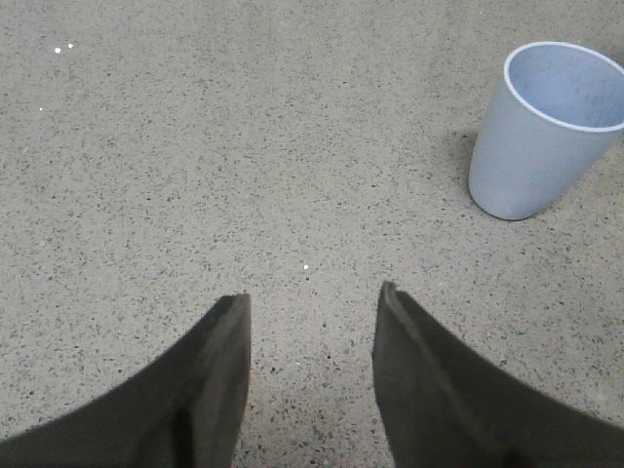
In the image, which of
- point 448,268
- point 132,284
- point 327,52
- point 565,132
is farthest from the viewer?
point 327,52

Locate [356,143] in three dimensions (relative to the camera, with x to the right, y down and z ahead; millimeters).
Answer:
(35, -55, 382)

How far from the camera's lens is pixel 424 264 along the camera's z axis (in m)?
0.321

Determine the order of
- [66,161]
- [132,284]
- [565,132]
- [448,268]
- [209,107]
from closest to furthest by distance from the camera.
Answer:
[565,132]
[132,284]
[448,268]
[66,161]
[209,107]

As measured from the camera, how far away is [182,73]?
16.41 inches

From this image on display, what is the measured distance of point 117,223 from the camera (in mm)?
325

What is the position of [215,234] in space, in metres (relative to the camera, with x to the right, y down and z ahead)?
(-0.066, 0.015, 0.325)

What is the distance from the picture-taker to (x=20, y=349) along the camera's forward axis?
0.273 metres

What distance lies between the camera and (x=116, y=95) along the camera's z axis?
1.302 ft

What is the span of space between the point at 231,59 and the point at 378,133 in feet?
0.499

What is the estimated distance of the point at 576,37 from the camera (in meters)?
0.485

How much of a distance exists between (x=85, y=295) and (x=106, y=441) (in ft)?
0.853

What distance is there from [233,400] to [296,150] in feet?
0.949

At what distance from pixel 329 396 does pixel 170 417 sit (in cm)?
21.7

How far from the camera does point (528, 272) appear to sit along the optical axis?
0.323 m

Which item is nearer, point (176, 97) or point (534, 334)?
point (534, 334)

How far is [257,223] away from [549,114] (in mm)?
211

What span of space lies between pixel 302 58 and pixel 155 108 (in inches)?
5.51

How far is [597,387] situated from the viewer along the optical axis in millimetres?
281

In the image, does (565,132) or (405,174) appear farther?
(405,174)

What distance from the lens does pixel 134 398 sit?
0.072 metres

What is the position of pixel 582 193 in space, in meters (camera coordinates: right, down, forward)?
(0.204, -0.014, 0.365)
